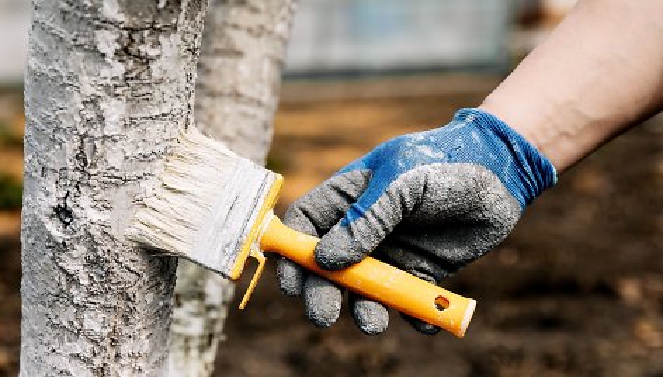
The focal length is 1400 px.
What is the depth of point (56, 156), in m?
0.892
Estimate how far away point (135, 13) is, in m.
0.852
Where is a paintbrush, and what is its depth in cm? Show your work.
Position in the image: (245, 228)
Endpoints: (158, 186), (467, 321)
Size in the image = √((467 - 158)² + (321 - 186)²) = 337 px
Physical size ≈ 22.3 cm
Depth = focal length × physical size / size in the image = 1400 × 22.3 / 337 = 92.6 cm
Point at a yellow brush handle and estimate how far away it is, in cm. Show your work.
Position in the image: (378, 282)
Endpoints: (263, 234), (471, 318)
Size in the image = √((471 - 263)² + (318 - 234)²) = 224 px
Physical size ≈ 15.5 cm
Depth = focal length × physical size / size in the image = 1400 × 15.5 / 224 = 96.9 cm
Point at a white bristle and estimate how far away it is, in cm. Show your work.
Position in the image: (202, 203)
Endpoints: (163, 251), (239, 156)
Size in the image = √((239 - 163)² + (251 - 156)²) = 122 px
Physical size ≈ 8.0 cm
Depth = focal length × physical size / size in the image = 1400 × 8.0 / 122 = 91.8 cm
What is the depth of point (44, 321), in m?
0.943
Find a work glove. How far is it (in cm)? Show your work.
Position in the image: (415, 210)
Endpoints: (280, 286), (530, 145)
Size in the image = √((530 - 280)² + (286 - 145)²) = 287 px
Physical size ≈ 20.8 cm
Depth = focal length × physical size / size in the image = 1400 × 20.8 / 287 = 101.5 cm
